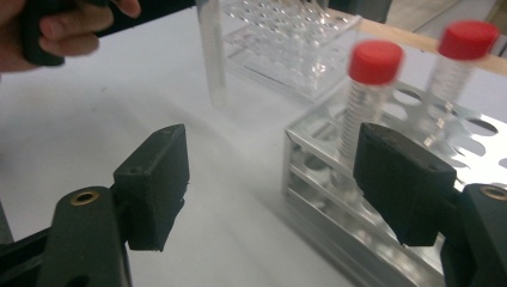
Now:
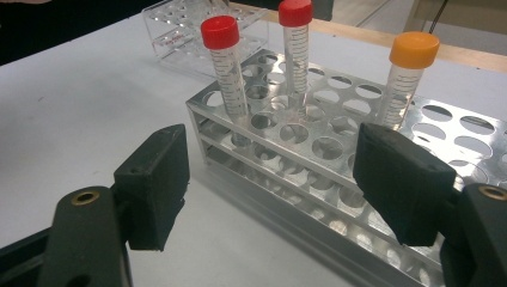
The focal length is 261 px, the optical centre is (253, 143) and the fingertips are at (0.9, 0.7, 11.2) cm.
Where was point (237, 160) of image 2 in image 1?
[325, 198]
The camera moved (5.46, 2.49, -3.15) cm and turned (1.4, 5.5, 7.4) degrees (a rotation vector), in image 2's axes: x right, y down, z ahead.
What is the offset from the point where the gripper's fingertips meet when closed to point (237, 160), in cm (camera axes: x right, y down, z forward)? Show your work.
In image 1: (325, 198)
Lens distortion: small
Corrected for the turn = (325, 198) rotated by (-1.4, -5.5, -7.4) degrees = (306, 195)
Disparity in x = 306 - 237 = 69 px
Pixels from centre = 306 - 253 = 53 px
Depth = (focal length * move right - pixels from centre * move ahead) / disparity = (261 * 5.46 - 53 * (-3.15)) / 69 = (1425.06 - (-166.95)) / 69 = 1592.01 / 69 = 23.1 cm
Right of the camera = (x - centre x) * depth / focal length = (237 - 253) * 23.1 / 261 = -1.4 cm
Down from the camera = (y - centre y) * depth / focal length = (160 - 143) * 23.1 / 261 = 1.5 cm
Offset = (right, down, depth) - fingertips = (-1.4, 1.5, 23.1) - (0.9, 0.7, 11.2) = (-2.3, 0.8, 11.9) cm
Between the fingers? no
